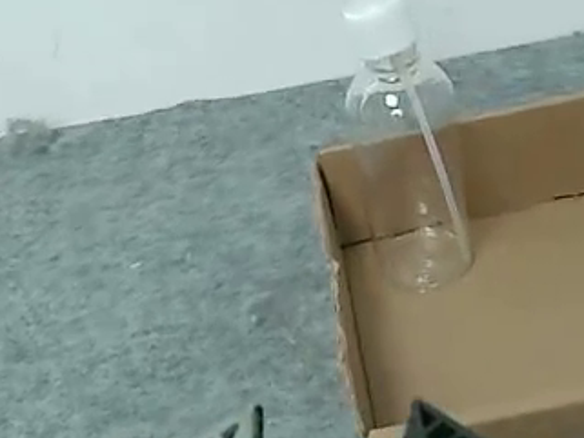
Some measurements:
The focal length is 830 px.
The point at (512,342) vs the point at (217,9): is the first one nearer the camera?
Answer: Yes.
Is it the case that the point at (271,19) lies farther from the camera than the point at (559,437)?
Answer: Yes.
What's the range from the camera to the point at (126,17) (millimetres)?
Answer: It's 609 mm away.
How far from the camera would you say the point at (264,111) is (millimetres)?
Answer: It's 570 mm away.
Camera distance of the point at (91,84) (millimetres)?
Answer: Around 646 mm.
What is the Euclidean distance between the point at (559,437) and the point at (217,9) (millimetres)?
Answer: The distance is about 414 mm.
